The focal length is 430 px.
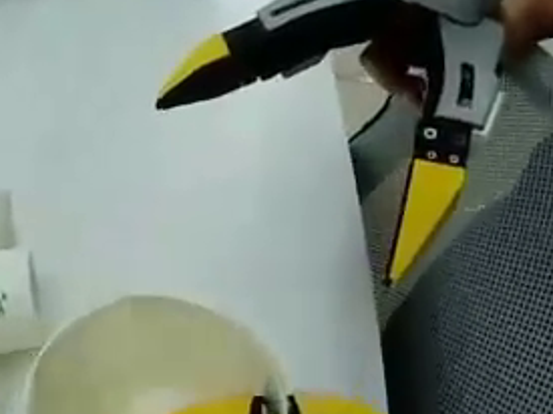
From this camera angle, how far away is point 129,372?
0.389 ft

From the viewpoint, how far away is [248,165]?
343mm

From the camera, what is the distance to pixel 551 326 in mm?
205

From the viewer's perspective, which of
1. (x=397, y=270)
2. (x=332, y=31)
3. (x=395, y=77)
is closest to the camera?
(x=397, y=270)

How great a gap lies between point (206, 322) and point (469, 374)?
21.0 cm

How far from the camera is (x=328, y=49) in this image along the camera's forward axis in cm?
22.6

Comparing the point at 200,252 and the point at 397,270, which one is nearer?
the point at 397,270

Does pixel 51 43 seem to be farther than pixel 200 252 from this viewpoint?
Yes

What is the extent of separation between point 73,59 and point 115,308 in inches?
16.01

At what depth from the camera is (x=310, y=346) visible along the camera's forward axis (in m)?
0.243

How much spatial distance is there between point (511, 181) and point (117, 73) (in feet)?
1.268

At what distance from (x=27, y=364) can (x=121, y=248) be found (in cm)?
10.1

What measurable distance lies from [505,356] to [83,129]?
370 millimetres

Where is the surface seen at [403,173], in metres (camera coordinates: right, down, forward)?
(0.109, -0.028, 0.356)

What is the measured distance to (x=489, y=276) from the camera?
0.889 feet

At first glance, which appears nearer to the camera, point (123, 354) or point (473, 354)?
point (123, 354)

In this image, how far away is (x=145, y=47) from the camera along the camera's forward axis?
460mm

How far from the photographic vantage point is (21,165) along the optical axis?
0.989 feet

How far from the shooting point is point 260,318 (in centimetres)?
25.1

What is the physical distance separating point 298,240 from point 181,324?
0.181m

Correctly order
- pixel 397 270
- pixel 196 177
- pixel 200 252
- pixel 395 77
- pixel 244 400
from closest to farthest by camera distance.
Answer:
pixel 244 400
pixel 397 270
pixel 395 77
pixel 200 252
pixel 196 177

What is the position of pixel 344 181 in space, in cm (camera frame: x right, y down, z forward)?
(5.6, -2.1, 34.9)

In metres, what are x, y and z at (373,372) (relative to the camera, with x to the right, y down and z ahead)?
(0.058, 0.099, 0.236)
